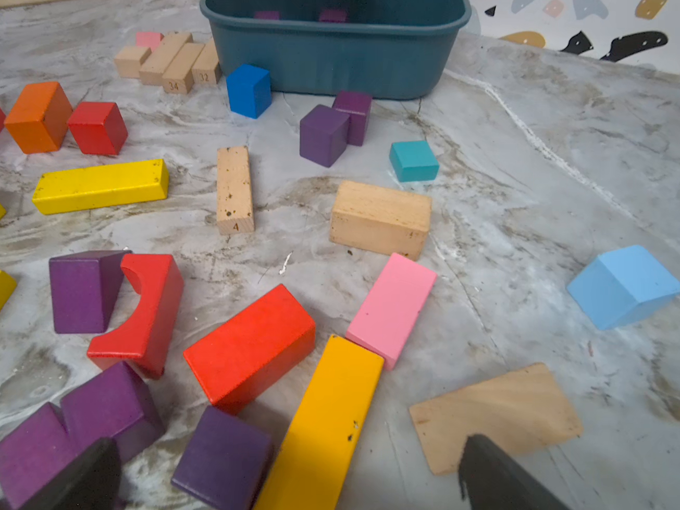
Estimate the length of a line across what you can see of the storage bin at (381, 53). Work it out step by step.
Real span ≈ 20.3 cm
Edges: (209, 20), (456, 35)
Apparent span = √((456 - 209)² + (35 - 20)²) = 247 px
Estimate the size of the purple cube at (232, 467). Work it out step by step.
Real span ≈ 3.3 cm
Edges: (187, 444), (262, 482)
Apparent span = √((262 - 187)² + (482 - 444)²) = 84 px
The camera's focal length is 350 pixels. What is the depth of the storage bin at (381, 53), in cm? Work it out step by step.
Depth = focal length · real span / apparent span = 350 · 20.3 / 247 = 28.8 cm
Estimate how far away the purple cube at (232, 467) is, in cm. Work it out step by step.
Depth = focal length · real span / apparent span = 350 · 3.3 / 84 = 13.8 cm
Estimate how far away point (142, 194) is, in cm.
25.9
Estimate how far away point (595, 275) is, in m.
0.20
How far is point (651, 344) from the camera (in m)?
0.19
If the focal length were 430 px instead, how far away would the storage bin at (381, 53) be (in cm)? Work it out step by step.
Depth = focal length · real span / apparent span = 430 · 20.3 / 247 = 35.3 cm
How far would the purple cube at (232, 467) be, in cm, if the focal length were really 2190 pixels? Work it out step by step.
Depth = focal length · real span / apparent span = 2190 · 3.3 / 84 = 86.0 cm
